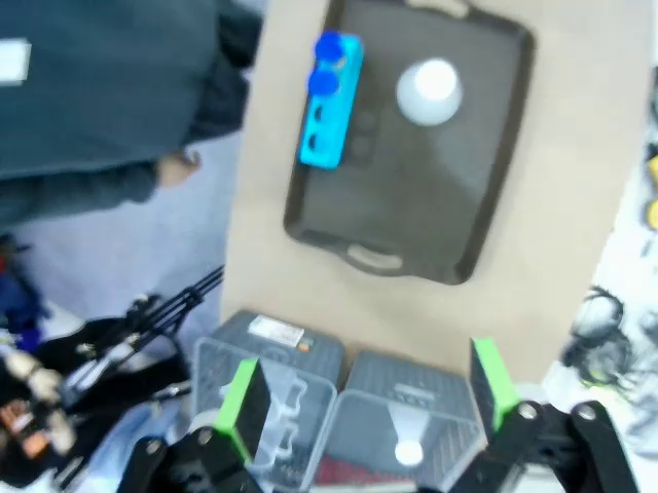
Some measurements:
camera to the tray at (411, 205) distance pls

The depth is 524 millimetres.

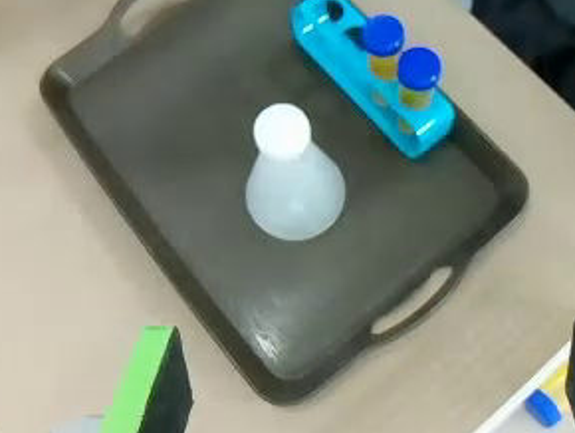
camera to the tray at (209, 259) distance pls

The depth is 614 millimetres.

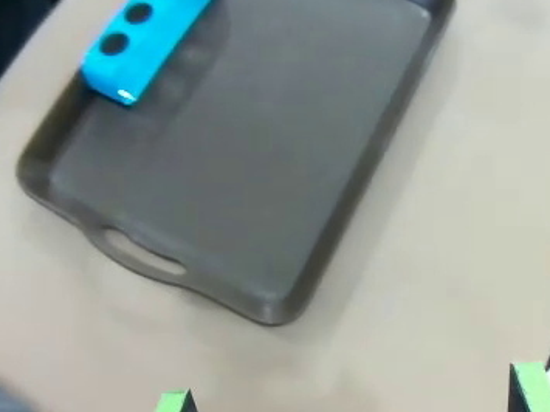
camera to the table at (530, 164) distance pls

The depth is 511 millimetres.

